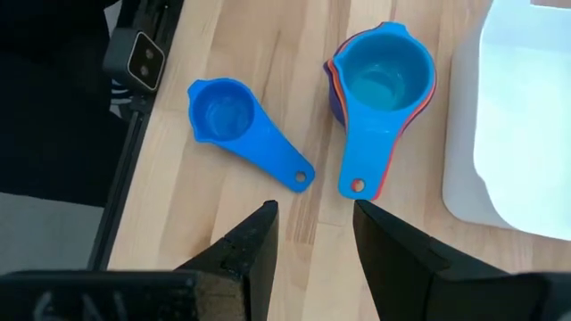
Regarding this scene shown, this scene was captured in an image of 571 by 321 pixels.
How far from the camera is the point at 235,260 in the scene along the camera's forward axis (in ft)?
0.201

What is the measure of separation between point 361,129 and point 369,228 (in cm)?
13.8

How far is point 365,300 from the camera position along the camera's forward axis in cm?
24.8

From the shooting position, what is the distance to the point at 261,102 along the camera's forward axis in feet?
0.960

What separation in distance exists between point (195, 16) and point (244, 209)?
0.223 metres

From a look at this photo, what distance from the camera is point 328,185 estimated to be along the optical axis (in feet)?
0.888

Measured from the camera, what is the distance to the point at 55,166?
0.293 m

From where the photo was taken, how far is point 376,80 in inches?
10.31

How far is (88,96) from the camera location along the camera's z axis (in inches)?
12.24

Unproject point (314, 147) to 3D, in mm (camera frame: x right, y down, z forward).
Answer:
(26, -14, 279)

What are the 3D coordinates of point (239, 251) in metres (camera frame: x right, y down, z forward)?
(-0.011, 0.020, 0.066)

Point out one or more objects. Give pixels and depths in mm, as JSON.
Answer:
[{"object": "separate blue cup", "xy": [243, 131], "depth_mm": 268}]

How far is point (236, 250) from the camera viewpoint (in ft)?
0.217

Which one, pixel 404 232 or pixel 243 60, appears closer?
pixel 404 232

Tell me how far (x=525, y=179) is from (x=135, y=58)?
37.1cm

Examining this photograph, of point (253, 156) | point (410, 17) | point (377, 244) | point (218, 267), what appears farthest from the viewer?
point (410, 17)

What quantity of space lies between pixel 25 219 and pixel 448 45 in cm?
148.4

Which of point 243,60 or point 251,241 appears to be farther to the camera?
point 243,60
